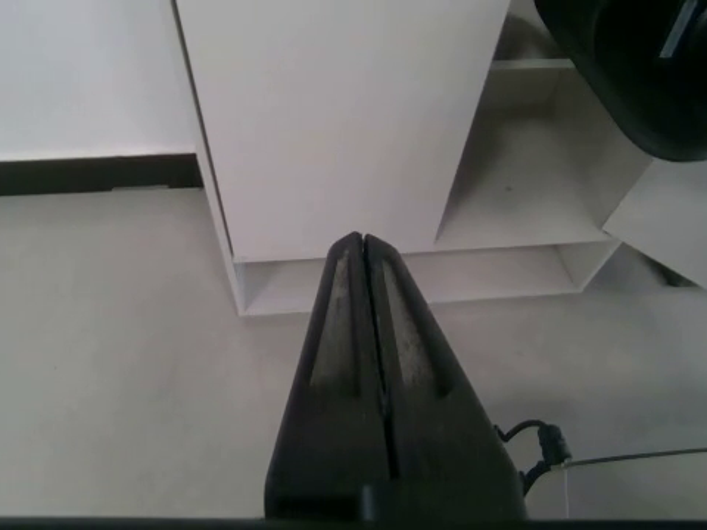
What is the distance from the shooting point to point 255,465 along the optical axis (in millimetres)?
451

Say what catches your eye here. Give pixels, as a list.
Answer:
- floor (46, 339)

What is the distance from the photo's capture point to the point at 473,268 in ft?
1.85

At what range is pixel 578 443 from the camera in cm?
49.3

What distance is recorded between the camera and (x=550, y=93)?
59.9 centimetres
